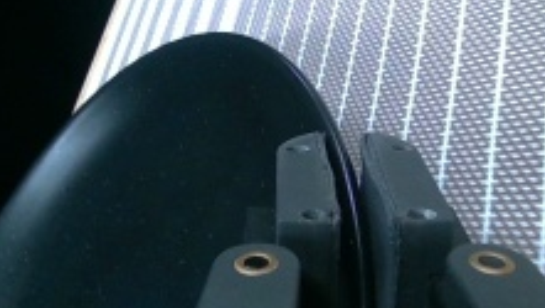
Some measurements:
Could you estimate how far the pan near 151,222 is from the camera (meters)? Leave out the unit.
0.20
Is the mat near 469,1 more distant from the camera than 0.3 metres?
no
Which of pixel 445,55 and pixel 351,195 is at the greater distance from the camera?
pixel 445,55
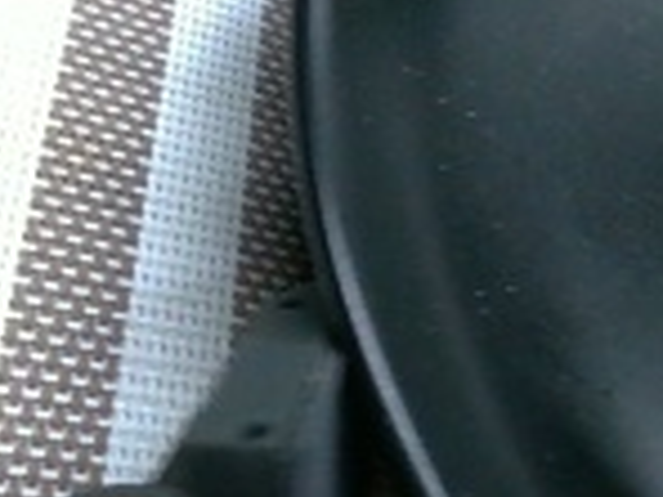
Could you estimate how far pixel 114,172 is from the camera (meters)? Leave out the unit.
0.12
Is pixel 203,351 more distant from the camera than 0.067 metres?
yes
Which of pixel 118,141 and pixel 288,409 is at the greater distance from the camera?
pixel 118,141
